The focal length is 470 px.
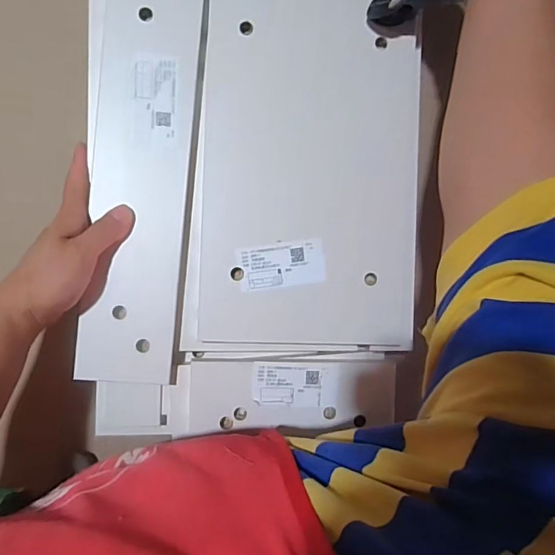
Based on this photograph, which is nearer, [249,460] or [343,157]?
[249,460]

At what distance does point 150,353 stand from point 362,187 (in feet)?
0.784

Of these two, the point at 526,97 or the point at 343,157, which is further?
the point at 343,157

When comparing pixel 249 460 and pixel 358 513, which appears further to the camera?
pixel 249 460

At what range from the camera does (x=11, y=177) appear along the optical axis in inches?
23.69

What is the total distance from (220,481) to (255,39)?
35.9cm

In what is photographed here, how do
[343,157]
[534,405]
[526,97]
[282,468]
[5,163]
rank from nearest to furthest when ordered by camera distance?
[534,405] < [282,468] < [526,97] < [343,157] < [5,163]

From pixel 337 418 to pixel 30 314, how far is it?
0.903 ft

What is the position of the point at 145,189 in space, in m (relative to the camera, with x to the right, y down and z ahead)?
(-0.114, -0.074, 0.399)

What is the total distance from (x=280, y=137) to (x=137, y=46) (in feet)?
0.467

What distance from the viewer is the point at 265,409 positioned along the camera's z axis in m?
0.415

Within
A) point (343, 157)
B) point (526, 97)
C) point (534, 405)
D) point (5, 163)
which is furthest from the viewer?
point (5, 163)

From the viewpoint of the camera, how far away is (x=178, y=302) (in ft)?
1.350

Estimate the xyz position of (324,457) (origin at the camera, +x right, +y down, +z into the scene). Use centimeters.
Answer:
(2.7, 10.9, 27.9)

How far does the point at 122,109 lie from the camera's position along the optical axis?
39.9 centimetres

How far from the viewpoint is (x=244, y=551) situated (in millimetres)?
219

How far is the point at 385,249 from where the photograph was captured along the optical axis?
42.9 centimetres

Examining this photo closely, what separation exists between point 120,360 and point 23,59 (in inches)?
17.08

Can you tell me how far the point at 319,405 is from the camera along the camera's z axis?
42.4cm

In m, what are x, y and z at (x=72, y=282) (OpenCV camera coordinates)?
(-0.163, 0.005, 0.363)

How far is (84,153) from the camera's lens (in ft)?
1.359

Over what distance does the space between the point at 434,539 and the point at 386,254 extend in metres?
0.269

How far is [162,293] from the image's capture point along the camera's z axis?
403mm
